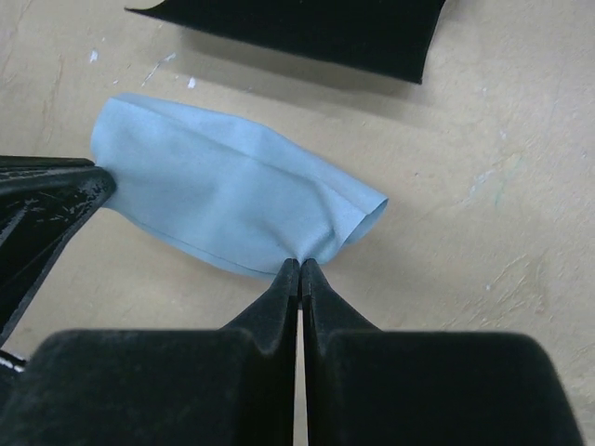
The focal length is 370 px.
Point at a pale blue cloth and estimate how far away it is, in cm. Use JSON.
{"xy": [214, 183], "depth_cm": 16.3}
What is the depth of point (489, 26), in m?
0.205
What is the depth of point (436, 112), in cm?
21.4
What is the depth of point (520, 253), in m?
0.215
